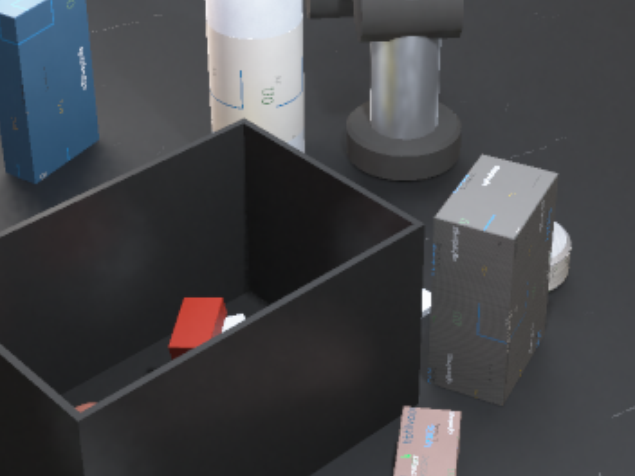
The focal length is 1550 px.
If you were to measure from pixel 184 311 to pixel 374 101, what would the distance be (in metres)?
0.367

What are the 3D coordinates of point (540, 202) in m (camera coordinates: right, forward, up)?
(0.166, 1.150, 0.026)

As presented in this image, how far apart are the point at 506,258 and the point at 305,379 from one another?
0.170 metres

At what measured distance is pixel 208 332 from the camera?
45.27 inches

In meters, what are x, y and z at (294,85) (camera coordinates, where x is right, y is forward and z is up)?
(-0.021, 1.415, 0.140)

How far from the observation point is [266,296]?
1.303 metres

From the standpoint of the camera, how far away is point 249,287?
131.7 cm

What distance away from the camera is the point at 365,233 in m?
1.158

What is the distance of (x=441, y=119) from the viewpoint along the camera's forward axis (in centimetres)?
148.0

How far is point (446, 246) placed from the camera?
114.2 cm

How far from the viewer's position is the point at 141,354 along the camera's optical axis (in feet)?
4.111

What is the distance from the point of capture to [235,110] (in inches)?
55.63

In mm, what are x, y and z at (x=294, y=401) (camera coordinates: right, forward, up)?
(-16, 1091, -114)

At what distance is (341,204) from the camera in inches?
45.88
